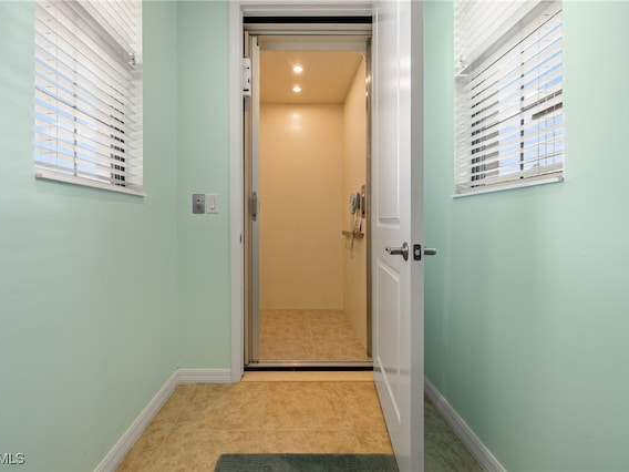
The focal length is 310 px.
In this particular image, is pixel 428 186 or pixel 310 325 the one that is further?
pixel 310 325

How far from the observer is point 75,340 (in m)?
0.99

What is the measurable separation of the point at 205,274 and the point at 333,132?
237cm

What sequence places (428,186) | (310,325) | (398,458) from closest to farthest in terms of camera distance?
(398,458) → (428,186) → (310,325)

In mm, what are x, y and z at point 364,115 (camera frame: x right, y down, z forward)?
(382, -922, 2430)

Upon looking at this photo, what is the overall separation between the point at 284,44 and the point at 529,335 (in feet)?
6.90

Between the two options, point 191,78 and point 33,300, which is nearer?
point 33,300

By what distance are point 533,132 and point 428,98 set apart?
773 mm

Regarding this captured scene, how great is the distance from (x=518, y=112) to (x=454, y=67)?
470 mm

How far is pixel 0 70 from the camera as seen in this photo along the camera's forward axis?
0.73 metres

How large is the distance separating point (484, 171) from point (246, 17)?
165 cm

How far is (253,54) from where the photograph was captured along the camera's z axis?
197 centimetres

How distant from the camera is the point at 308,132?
3.55 metres

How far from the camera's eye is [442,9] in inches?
62.0

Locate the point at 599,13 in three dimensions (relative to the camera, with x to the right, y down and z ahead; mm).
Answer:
(703, -549, 807)

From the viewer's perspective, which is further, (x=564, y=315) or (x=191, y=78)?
(x=191, y=78)

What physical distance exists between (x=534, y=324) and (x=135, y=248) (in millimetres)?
1540

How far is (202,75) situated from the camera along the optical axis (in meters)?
1.81

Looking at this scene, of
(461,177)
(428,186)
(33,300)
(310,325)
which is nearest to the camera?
(33,300)

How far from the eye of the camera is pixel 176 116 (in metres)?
1.81

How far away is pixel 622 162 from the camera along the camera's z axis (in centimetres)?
75

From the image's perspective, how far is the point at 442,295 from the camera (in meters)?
1.60

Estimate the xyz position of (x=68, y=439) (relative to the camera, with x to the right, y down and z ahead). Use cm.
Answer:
(-77, 64, 95)
